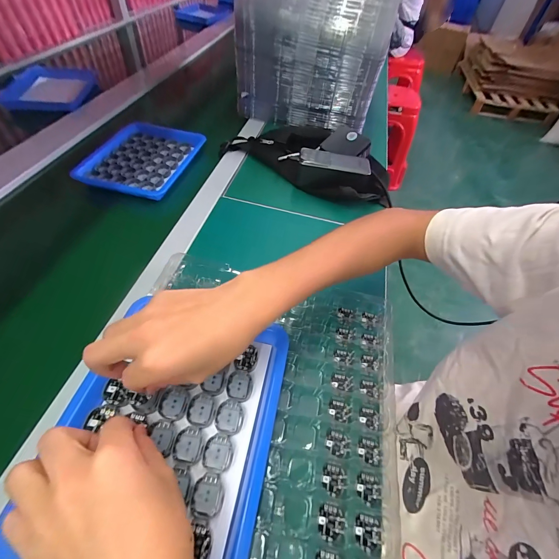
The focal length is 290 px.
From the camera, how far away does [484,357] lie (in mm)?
276

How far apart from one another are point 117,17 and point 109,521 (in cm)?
150.0

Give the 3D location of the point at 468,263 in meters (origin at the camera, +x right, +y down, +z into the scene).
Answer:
(0.178, -0.015, 0.271)

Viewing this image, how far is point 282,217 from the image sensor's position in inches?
19.21

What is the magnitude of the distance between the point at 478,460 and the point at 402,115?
61.84 inches

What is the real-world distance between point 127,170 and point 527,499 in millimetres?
663

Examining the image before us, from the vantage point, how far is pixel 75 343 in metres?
0.523

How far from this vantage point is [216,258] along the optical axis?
19.92 inches

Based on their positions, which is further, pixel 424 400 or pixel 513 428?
pixel 424 400

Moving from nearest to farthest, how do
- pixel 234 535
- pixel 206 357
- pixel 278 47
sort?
pixel 206 357
pixel 234 535
pixel 278 47

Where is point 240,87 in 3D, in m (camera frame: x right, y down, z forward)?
(-0.088, -0.429, 0.642)

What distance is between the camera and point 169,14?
118.1 centimetres

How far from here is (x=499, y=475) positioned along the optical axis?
0.253m

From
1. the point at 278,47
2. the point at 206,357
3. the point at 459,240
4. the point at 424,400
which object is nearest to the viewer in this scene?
the point at 206,357

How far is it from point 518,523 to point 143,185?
62.0 centimetres

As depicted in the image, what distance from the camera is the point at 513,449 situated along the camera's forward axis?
0.808 feet

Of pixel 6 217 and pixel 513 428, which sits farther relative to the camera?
pixel 6 217

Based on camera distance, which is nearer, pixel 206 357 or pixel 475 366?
pixel 206 357

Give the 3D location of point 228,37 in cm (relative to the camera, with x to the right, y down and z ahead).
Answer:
(-14.6, -69.2, 82.1)

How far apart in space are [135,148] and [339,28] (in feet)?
1.417

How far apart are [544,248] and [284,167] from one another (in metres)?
0.408

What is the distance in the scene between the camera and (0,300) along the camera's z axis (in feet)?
3.149

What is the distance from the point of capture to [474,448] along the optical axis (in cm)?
27.8
